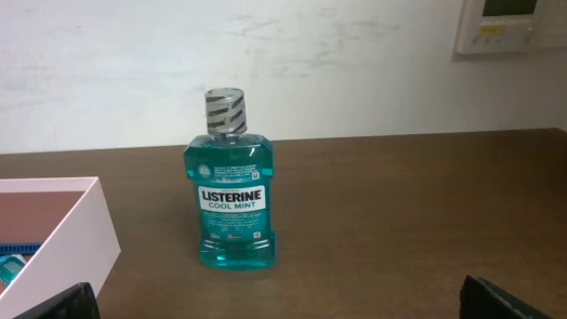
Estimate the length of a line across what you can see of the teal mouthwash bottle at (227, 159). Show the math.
True span ≈ 17.4 cm
Edges: (226, 88), (231, 268)
Span in the image = √((231 - 226)² + (268 - 88)²) = 180 px
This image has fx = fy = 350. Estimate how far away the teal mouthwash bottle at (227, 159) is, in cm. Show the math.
Depth = focal length × true span / span in the image = 350 × 17.4 / 180 = 33.8 cm
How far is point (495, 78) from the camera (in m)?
0.599
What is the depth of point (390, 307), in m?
0.306
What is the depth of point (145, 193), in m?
0.489
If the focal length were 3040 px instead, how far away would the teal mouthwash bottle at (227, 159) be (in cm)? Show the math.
Depth = focal length × true span / span in the image = 3040 × 17.4 / 180 = 293.9 cm
